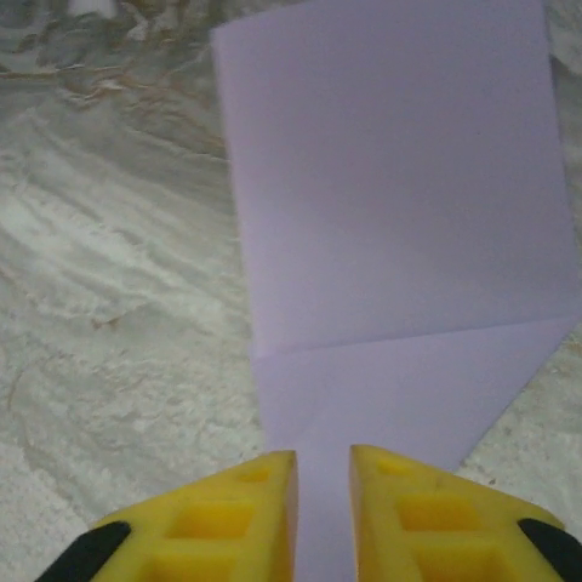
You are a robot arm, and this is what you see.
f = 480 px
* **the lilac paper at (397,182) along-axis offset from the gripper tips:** 0.08 m.
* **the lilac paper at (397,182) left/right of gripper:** Right.
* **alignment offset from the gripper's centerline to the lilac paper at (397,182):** Right 0.02 m, up 0.04 m.
